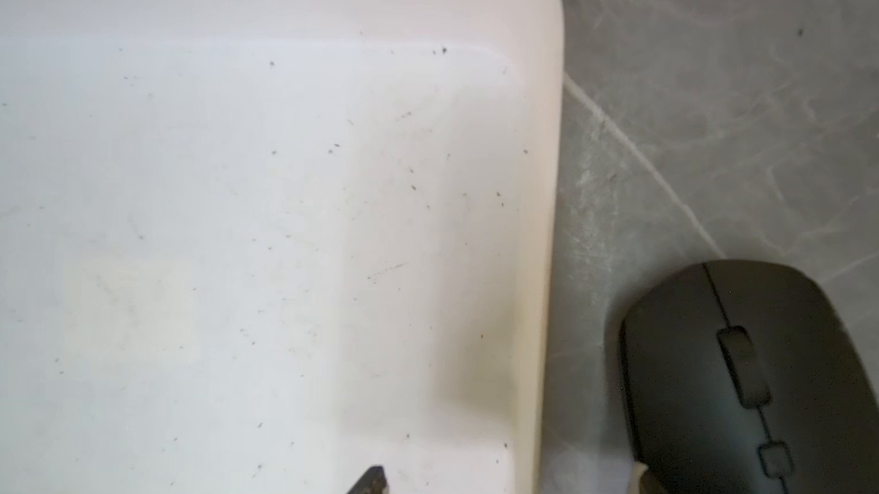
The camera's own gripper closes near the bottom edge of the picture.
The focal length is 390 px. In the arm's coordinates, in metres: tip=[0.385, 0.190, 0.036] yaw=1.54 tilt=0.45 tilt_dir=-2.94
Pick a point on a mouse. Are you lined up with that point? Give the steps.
Mouse: at (760, 436)
Going straight down, the gripper lands at: (505, 439)
Offset right in the image ≈ 0.061 m
Offset up in the image ≈ 0.015 m
Image right, in the arm's axes = (cos(yaw), sin(yaw)) = (cos(1.54), sin(1.54)) = (0.031, 1.000)
Image up, in the arm's axes = (-sin(yaw), cos(yaw)) = (-1.000, 0.031)
Move = offset right * image right + offset up * image up = 0.061 * (0.031, 1.000) + 0.015 * (-1.000, 0.031) = (-0.013, 0.061) m
Target = tip + move = (0.385, 0.190) + (-0.013, 0.061) = (0.372, 0.251) m
Length of the move = sqrt((-0.013)^2 + 0.061^2) = 0.062 m
Lined up (within 0.02 m)? 0.062 >= 0.02, so no
